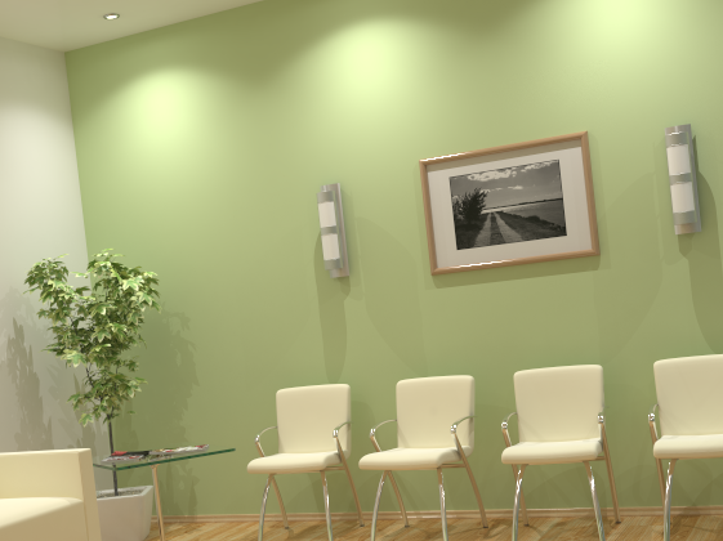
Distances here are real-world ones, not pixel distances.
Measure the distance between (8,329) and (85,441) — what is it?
41.4 inches

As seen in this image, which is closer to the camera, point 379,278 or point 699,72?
point 699,72

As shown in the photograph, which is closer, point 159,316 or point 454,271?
point 454,271

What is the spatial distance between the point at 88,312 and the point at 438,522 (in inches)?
101

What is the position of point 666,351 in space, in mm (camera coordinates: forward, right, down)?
(6448, 1672, 449)

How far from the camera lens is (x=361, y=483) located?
716cm

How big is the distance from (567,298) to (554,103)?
1105mm

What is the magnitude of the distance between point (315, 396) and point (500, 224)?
1.54 meters

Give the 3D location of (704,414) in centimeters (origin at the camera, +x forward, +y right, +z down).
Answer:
(616, 180, 76)

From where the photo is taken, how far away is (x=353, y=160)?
716 cm

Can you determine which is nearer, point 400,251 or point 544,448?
point 544,448

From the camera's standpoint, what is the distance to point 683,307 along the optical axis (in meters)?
6.41

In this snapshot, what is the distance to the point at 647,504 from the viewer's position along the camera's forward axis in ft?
21.3

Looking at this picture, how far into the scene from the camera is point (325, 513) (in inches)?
286

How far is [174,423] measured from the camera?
7.70 meters

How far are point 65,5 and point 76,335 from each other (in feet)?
6.66

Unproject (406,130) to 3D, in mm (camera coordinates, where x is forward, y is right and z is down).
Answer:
(7019, 266, -839)

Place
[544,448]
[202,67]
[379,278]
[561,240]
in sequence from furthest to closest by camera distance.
[202,67] → [379,278] → [561,240] → [544,448]

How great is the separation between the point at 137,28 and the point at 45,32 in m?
0.61

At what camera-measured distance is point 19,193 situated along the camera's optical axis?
7364 millimetres

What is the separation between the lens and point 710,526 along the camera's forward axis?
6.08 m

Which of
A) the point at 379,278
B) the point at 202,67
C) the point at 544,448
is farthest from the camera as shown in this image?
the point at 202,67

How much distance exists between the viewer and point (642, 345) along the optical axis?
6499mm
